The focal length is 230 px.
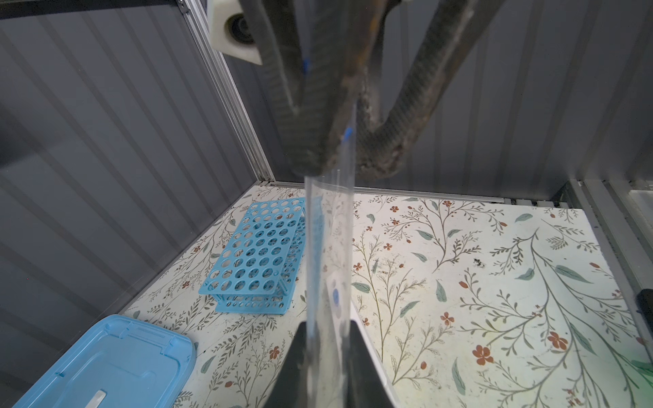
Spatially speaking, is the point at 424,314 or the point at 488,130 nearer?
the point at 424,314

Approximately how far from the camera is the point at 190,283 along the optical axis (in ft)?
1.46

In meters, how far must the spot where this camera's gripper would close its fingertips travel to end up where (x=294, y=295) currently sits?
0.29

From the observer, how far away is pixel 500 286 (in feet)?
0.98

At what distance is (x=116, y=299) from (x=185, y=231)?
0.17 metres

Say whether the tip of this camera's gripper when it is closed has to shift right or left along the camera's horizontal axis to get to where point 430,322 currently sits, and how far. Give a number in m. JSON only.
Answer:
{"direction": "right", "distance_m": 0.130}

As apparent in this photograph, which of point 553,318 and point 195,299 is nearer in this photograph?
point 553,318

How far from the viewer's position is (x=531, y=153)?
0.41m

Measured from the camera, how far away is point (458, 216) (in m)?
0.40

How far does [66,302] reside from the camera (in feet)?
1.30

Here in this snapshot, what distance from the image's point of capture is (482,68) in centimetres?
36.9

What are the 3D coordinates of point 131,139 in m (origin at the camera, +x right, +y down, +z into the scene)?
(-0.389, -0.119, 0.455)

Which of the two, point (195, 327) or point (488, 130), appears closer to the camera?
point (195, 327)

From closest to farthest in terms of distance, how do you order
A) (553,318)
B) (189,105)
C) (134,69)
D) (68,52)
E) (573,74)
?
(553,318), (573,74), (68,52), (134,69), (189,105)

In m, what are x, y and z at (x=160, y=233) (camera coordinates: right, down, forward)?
(-0.376, 0.063, 0.516)

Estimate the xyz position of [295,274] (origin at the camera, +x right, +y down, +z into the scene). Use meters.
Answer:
(-0.054, 0.112, 0.387)

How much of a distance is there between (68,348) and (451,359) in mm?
619

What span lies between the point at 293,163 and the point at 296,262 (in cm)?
36.1

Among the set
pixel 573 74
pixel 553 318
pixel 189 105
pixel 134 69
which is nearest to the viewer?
pixel 553 318

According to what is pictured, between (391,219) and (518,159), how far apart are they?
0.25 m

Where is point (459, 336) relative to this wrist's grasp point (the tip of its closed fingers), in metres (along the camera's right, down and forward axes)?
(0.156, 0.095, 0.175)

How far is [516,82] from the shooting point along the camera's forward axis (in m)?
0.36

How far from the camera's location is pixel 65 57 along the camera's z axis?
14.57 inches

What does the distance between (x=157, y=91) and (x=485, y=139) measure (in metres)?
0.67

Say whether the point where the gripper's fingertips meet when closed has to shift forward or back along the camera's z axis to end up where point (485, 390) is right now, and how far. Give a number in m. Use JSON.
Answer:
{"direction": "forward", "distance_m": 0.136}

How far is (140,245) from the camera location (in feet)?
1.59

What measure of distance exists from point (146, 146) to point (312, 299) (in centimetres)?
57.0
